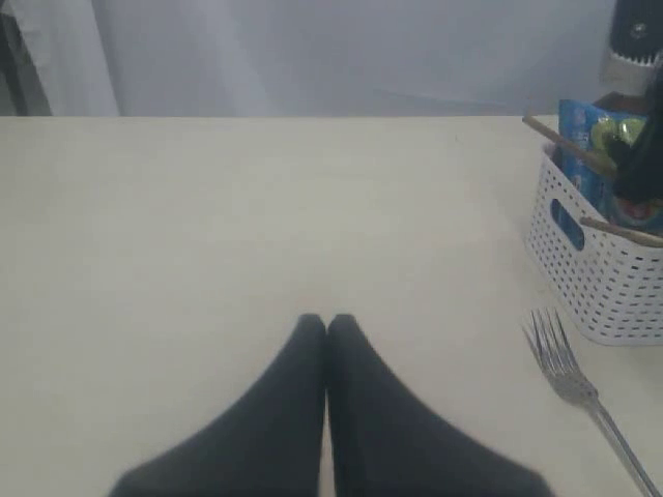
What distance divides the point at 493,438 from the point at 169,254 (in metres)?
0.28

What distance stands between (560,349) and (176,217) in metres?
0.34

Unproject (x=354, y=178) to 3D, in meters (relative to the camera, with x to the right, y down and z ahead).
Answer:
(0.027, -0.051, 0.549)

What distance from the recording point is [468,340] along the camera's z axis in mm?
362

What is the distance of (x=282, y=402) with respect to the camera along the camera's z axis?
7.6 centimetres

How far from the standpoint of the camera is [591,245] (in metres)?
0.35

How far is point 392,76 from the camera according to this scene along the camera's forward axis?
780 mm

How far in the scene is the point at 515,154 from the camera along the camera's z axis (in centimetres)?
61.0

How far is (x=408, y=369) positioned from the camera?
33.9 cm

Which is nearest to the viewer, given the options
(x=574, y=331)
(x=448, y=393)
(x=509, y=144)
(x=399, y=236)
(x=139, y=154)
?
(x=448, y=393)

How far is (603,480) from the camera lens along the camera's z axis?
28.2 centimetres

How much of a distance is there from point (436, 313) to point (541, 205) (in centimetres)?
12.8

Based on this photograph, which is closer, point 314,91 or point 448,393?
point 448,393

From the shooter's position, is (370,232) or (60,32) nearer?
(370,232)

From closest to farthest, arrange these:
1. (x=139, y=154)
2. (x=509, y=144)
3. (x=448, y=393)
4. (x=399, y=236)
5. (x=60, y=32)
(x=448, y=393)
(x=399, y=236)
(x=139, y=154)
(x=509, y=144)
(x=60, y=32)

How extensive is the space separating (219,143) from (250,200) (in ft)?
0.43

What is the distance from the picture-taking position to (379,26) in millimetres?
733

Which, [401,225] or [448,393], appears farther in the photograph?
[401,225]

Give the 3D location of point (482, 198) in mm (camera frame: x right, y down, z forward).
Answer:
(157, -28, 525)

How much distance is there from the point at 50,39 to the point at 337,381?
0.82m

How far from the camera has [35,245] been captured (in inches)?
16.87

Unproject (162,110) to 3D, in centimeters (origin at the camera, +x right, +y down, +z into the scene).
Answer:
(-25.6, -17.6, 78.3)

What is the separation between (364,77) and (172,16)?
11.16 inches
